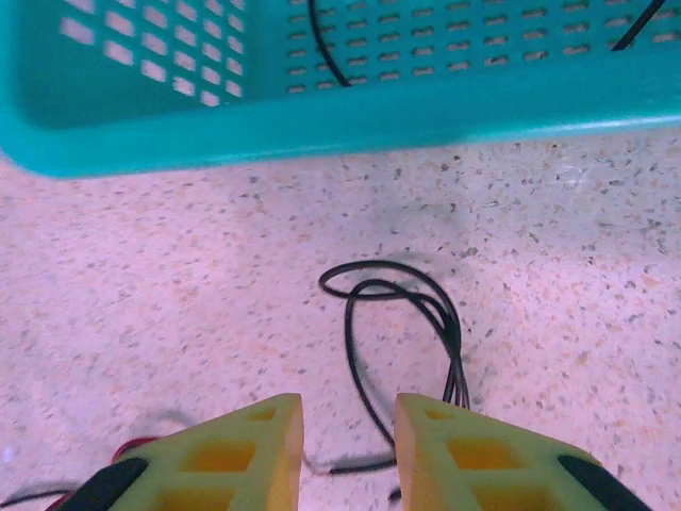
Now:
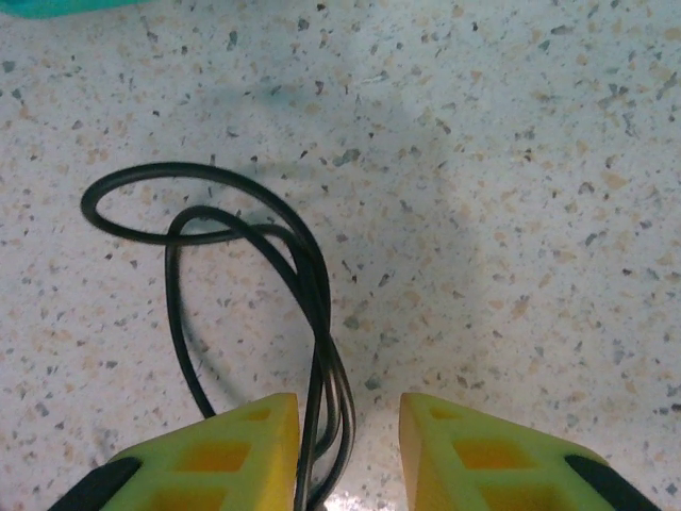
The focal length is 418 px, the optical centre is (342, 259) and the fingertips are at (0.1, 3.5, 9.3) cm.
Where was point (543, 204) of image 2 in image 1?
[600, 293]
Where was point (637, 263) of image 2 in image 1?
[665, 337]
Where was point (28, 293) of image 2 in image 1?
[251, 320]
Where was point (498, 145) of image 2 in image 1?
[570, 252]
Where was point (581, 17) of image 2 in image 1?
[629, 176]
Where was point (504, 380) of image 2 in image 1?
[569, 406]
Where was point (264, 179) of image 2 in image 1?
[413, 262]
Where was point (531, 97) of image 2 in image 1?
[594, 223]
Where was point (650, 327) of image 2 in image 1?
[674, 381]
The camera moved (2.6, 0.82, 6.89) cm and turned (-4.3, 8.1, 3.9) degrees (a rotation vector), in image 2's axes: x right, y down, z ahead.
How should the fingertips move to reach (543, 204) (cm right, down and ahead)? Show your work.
Match in image 1: (600, 293)
Lens distortion: small
Without the rotation = (600, 293) rotated by (4.3, -8.1, -3.9) degrees = (525, 246)
Shift in y = 246 - 204 = 42 px
Pixels from centre = 246 - 259 = -13 px
Depth = (focal length * move down - pixels from centre * move ahead) / shift = (418 * 0.82 - (-13) * 6.89) / 42 = (342.76 - (-89.57)) / 42 = 432.33 / 42 = 10.3 cm
Right of the camera = (x - centre x) * depth / focal length = (543 - 342) * 10.3 / 418 = 5.0 cm
Down from the camera = (y - centre y) * depth / focal length = (204 - 259) * 10.3 / 418 = -1.4 cm
From the fingertips = (right, down, depth) - fingertips = (5.0, -1.4, 10.3) - (0.1, 3.5, 9.3) = (4.9, -4.9, 1.0) cm
Is that point where the fingertips would close? no
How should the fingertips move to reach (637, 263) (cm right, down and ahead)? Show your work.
Match in image 1: (665, 337)
Lens distortion: small
Without the rotation = (665, 337) rotated by (4.3, -8.1, -3.9) degrees = (580, 281)
Shift in x = 580 - 637 = -57 px
Pixels from centre = 580 - 342 = 238 px
Depth = (focal length * move right - pixels from centre * move ahead) / shift = (418 * 2.6 - 238 * 6.89) / (-57) = (1086.8 - 1639.82) / (-57) = -553.02 / (-57) = 9.7 cm
Right of the camera = (x - centre x) * depth / focal length = (637 - 342) * 9.7 / 418 = 6.8 cm
Down from the camera = (y - centre y) * depth / focal length = (263 - 259) * 9.7 / 418 = 0.1 cm
From the fingertips = (right, down, depth) - fingertips = (6.8, 0.1, 9.7) - (0.1, 3.5, 9.3) = (6.7, -3.4, 0.4) cm
Is that point where the fingertips would close? no
